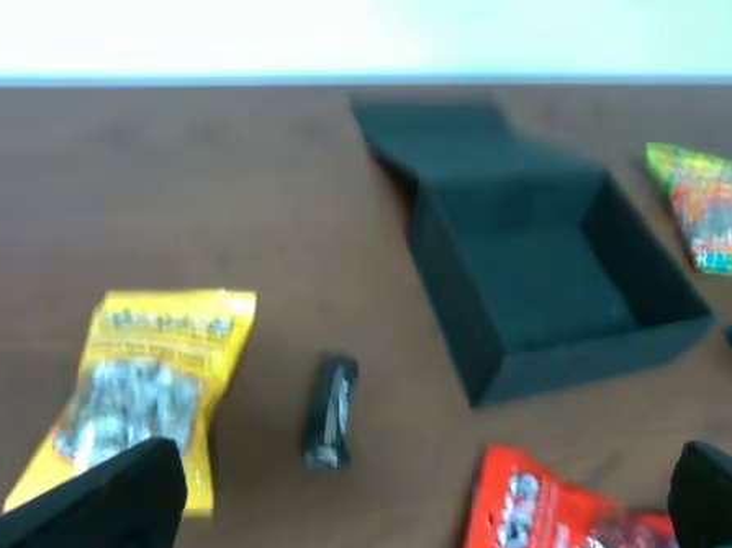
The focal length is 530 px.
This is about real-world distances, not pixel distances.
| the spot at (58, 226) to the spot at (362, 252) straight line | 255 mm |
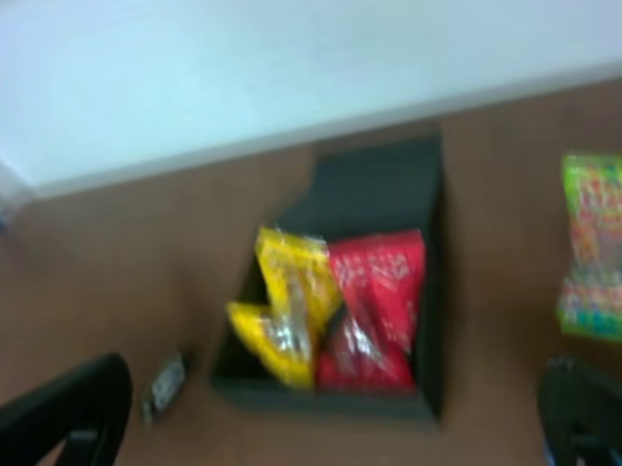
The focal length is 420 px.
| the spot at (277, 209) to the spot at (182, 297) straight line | 180 mm |
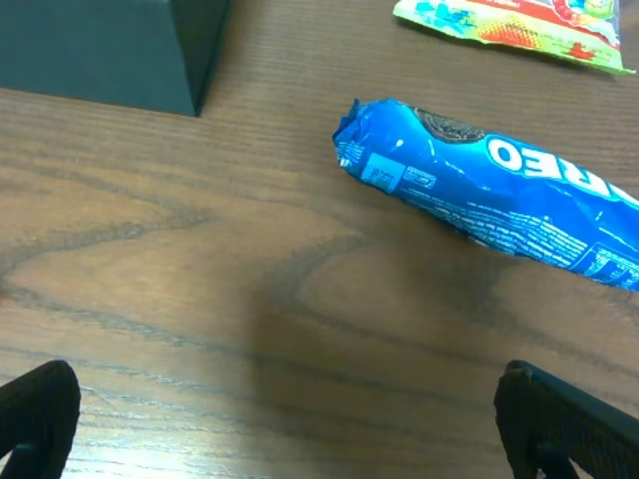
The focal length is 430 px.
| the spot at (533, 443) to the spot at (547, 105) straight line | 239 mm |
